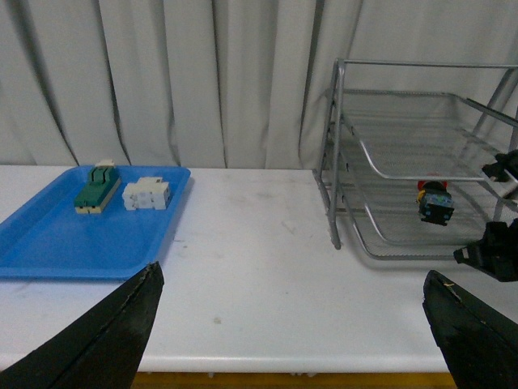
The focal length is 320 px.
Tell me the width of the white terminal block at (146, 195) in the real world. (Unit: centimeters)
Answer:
8.5 cm
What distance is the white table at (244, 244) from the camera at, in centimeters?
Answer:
53.5 cm
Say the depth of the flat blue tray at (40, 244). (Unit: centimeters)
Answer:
52.3 cm
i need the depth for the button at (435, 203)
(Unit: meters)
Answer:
0.438 m
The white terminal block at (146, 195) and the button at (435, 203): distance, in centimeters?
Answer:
47.8 cm
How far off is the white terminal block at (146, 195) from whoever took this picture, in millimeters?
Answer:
602 mm
